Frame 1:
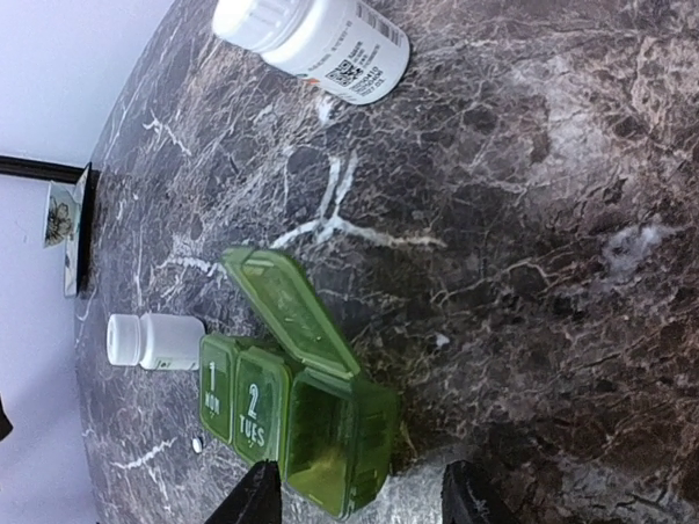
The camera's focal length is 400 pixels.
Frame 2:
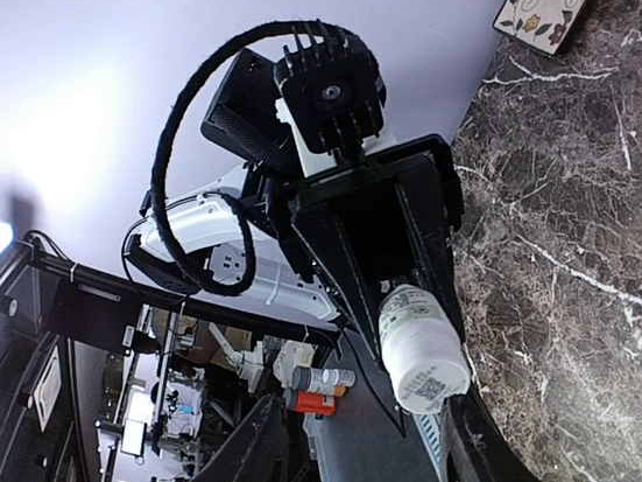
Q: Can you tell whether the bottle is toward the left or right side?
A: right
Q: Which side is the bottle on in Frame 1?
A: left
